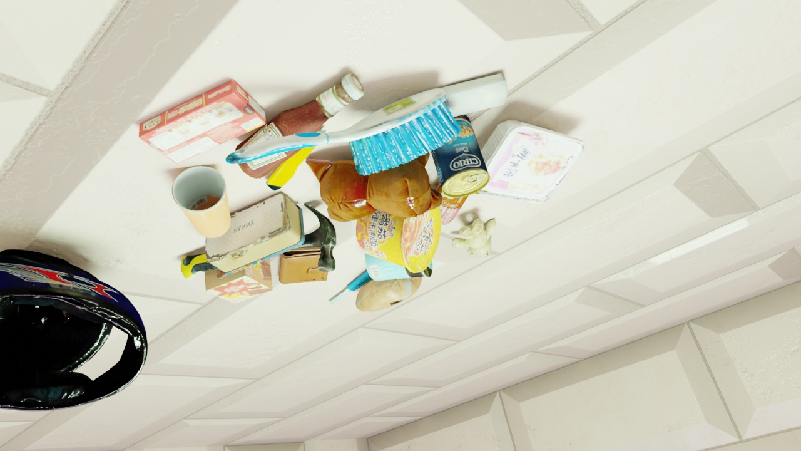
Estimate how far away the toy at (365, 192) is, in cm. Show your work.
Opposite edges: (321, 199), (439, 194)
Physical size ≈ 18.7 cm
Size in the image = √((439 - 321)² + (199 - 194)²) = 118 px
Focal length ≈ 570 px
Distance = focal length × physical size / size in the image = 570 × 18.7 / 118 = 90.3 cm
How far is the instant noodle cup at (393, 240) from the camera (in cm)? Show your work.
Opposite edges: (356, 238), (439, 238)
Physical size ≈ 14.9 cm
Size in the image = 439 - 356 = 83 px
Distance = focal length × physical size / size in the image = 570 × 14.9 / 83 = 102.3 cm
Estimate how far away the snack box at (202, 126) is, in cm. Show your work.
Opposite edges: (151, 147), (253, 98)
Physical size ≈ 15.2 cm
Size in the image = √((253 - 151)² + (147 - 98)²) = 113 px
Distance = focal length × physical size / size in the image = 570 × 15.2 / 113 = 76.7 cm
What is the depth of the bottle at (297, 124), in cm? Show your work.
Opposite edges: (241, 169), (357, 77)
Physical size ≈ 20.5 cm
Size in the image = √((357 - 241)² + (169 - 77)²) = 148 px
Distance = focal length × physical size / size in the image = 570 × 20.5 / 148 = 79.0 cm
